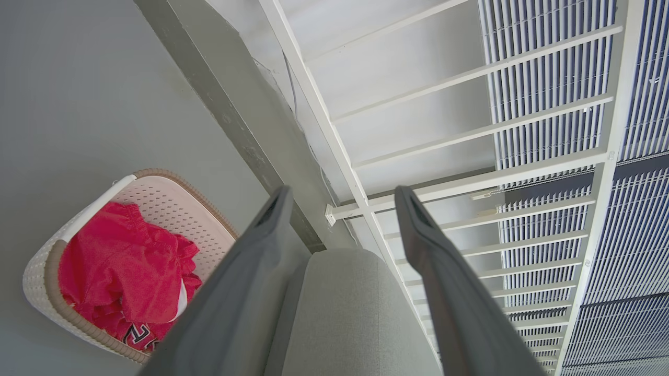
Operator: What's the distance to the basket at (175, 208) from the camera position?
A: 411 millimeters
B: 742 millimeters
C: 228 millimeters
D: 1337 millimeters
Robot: A
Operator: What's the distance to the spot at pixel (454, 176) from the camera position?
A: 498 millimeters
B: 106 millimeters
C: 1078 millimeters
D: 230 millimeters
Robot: C
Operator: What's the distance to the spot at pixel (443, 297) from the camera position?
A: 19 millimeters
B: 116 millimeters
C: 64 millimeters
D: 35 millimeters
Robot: C
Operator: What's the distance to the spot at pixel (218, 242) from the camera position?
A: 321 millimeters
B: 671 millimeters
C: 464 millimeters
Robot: C
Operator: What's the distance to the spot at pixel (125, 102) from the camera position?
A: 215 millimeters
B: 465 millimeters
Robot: B
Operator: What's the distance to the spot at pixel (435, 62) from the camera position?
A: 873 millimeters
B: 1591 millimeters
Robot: A
